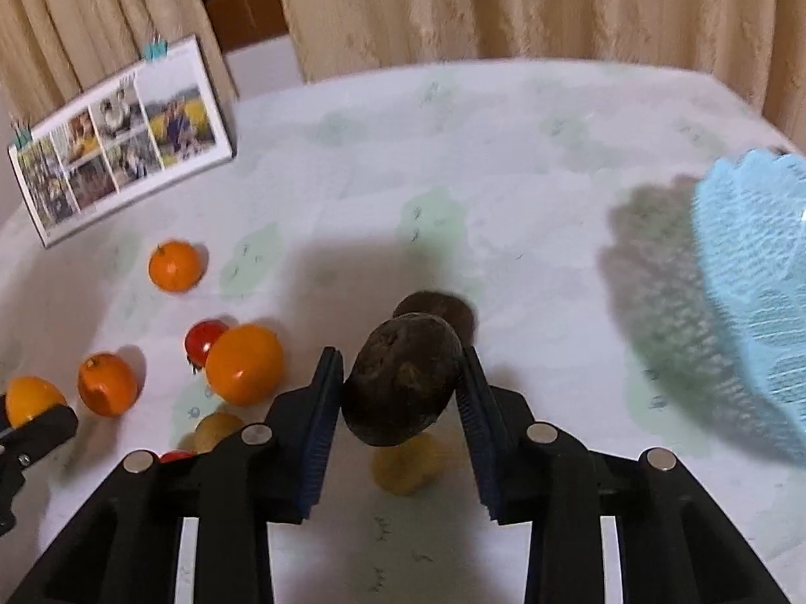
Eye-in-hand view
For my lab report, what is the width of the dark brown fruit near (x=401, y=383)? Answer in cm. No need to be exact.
3
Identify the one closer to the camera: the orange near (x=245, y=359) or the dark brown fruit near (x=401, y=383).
dark brown fruit
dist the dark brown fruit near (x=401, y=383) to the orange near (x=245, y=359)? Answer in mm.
98
